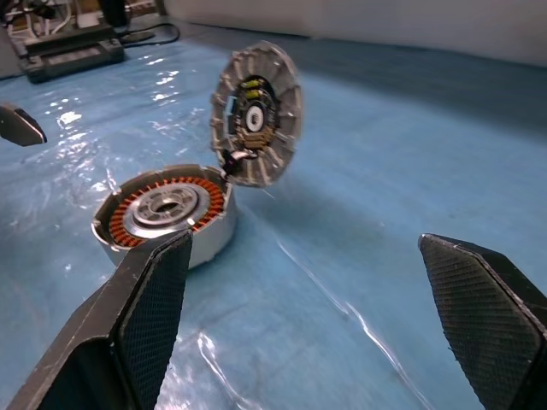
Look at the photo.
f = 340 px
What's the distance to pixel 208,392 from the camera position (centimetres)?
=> about 15.9 cm
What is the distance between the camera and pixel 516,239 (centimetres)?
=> about 20.8 cm
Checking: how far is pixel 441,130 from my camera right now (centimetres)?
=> about 33.1 cm
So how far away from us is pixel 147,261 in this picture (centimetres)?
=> about 7.4 cm
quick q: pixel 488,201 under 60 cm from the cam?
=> yes
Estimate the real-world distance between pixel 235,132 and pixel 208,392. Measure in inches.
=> about 6.3 in
